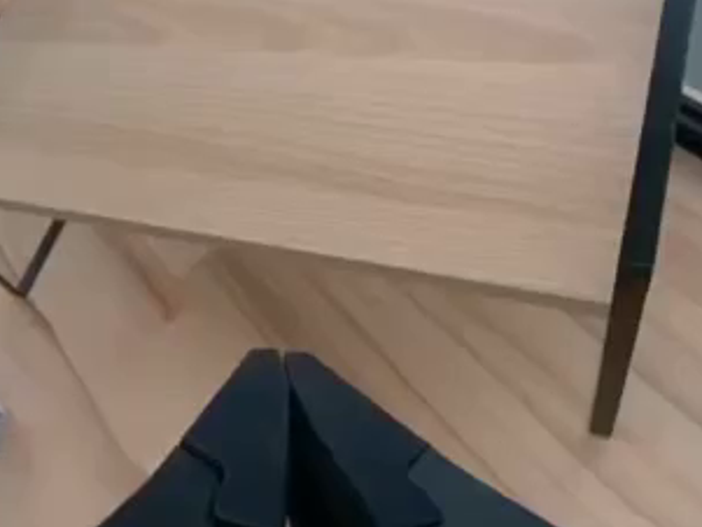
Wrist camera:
Question: The surface at (551, 292) to the surface at (633, 1), how far?
[A] 157 mm
[B] 265 mm
[C] 445 mm
Answer: [A] 157 mm

Question: What's the range from the camera to the surface at (628, 318)?
[A] 307 mm
[B] 153 mm
Answer: [A] 307 mm

Question: Tell me which of the surface at (551, 292) and the surface at (96, 148) is more distant from the lens.
[A] the surface at (551, 292)
[B] the surface at (96, 148)
Answer: [B] the surface at (96, 148)

